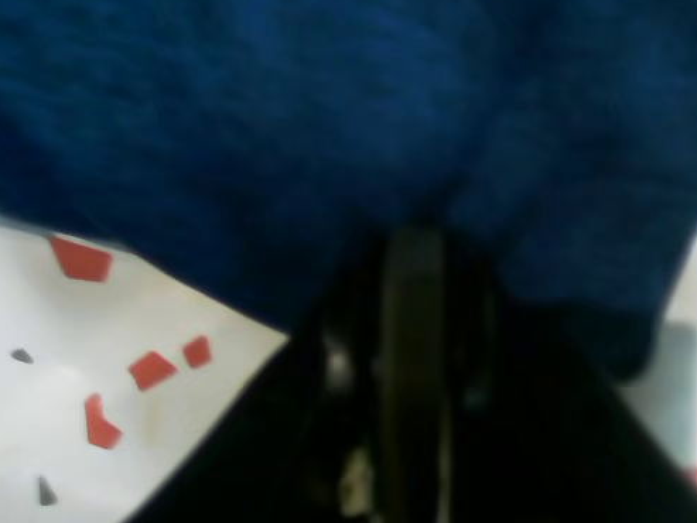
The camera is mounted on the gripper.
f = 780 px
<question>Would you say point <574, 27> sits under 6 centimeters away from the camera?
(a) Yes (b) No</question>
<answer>(b) No</answer>
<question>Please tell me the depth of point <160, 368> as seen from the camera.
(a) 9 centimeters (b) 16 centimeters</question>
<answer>(b) 16 centimeters</answer>
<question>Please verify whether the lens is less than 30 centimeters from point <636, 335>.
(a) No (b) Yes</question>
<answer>(b) Yes</answer>
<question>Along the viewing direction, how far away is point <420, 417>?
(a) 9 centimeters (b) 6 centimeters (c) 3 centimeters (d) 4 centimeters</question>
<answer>(a) 9 centimeters</answer>
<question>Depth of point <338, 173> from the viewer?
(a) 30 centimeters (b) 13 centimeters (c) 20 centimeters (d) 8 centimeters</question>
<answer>(b) 13 centimeters</answer>
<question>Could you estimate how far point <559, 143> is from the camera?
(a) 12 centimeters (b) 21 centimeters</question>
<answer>(a) 12 centimeters</answer>
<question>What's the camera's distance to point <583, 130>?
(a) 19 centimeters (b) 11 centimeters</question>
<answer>(b) 11 centimeters</answer>
